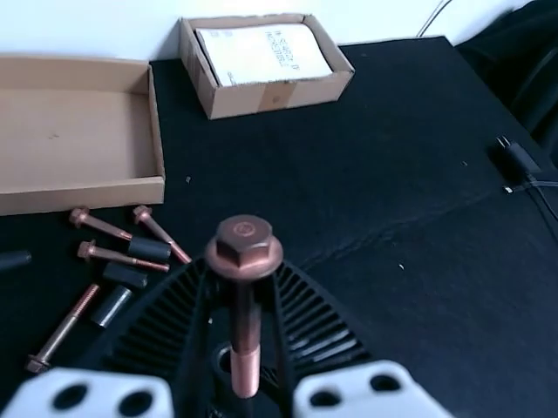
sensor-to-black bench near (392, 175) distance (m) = 0.481
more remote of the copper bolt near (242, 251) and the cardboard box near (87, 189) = cardboard box
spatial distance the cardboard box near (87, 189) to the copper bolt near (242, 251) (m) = 0.257
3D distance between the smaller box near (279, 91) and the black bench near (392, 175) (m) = 0.169
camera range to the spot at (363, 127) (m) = 0.508
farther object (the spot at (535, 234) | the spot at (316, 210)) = spot at (535, 234)
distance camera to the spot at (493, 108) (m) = 0.611
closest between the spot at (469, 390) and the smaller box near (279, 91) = spot at (469, 390)
